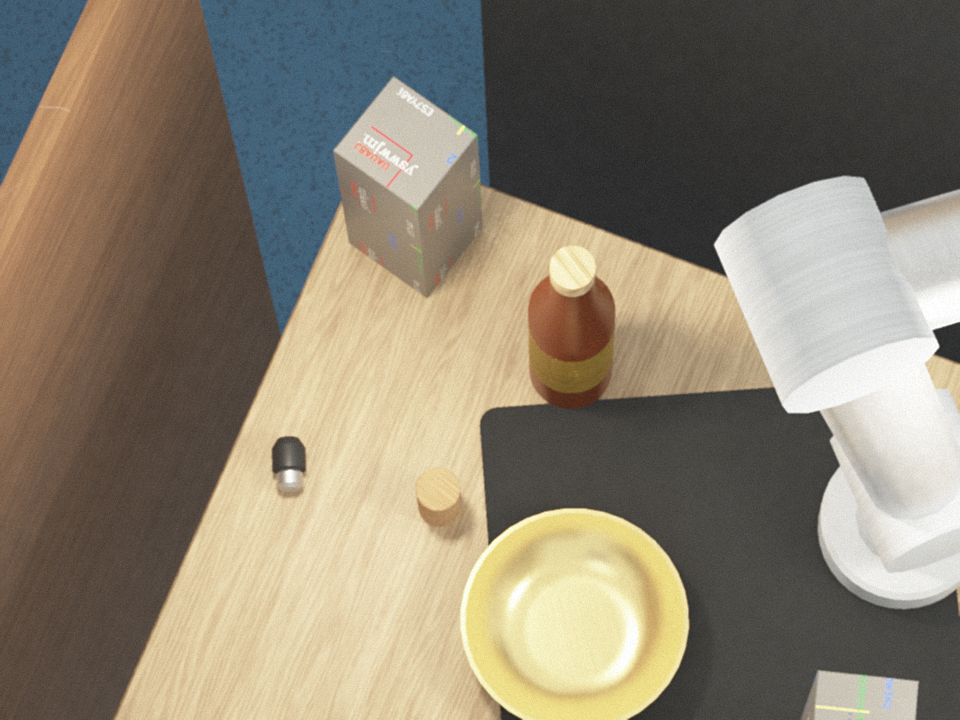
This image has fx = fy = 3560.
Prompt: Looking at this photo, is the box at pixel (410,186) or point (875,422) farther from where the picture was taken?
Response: the box at pixel (410,186)

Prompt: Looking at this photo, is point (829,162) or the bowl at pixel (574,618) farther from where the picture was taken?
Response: point (829,162)

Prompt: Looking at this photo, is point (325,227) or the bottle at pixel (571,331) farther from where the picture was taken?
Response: point (325,227)

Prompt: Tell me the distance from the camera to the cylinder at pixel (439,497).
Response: about 249 cm

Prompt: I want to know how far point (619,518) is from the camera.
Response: about 250 cm

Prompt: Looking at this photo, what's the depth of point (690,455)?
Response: about 254 cm

